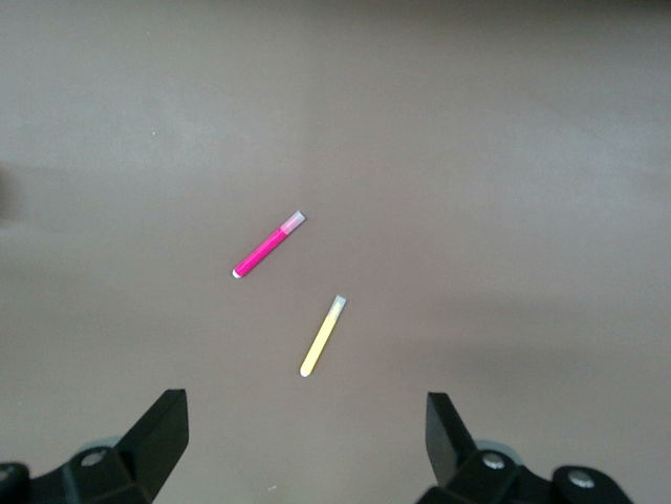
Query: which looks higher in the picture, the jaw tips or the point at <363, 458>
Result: the jaw tips
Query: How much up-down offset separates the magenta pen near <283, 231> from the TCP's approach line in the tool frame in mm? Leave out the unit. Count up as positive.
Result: 42
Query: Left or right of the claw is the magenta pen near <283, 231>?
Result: left
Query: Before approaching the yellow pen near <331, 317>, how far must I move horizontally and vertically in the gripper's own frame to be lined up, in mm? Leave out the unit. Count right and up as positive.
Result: 5, -85
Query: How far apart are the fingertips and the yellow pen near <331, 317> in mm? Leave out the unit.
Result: 440
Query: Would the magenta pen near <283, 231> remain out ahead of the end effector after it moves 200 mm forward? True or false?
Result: true
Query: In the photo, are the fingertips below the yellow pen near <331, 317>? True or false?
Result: true
